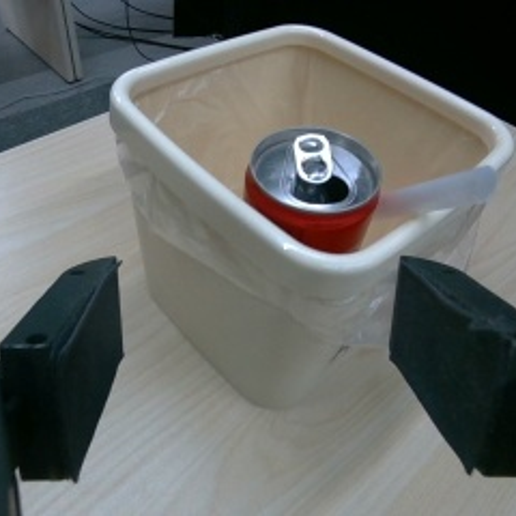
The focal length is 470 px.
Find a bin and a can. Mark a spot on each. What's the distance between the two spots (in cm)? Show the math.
Bin: pixel (276, 306), depth ≈ 19.9 cm
Can: pixel (312, 170), depth ≈ 19.1 cm
Gap in the image plane ≈ 5.8 cm
Depth gap = 19.9 - 19.1 = 0.8 cm
Straight-line distance = sqrt(gap in the image plane^2 + depth gap^2) = sqrt(5.8^2 + 0.8^2) = 5.9 cm
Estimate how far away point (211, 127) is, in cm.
29.3
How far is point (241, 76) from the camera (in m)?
0.284
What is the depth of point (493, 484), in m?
0.266
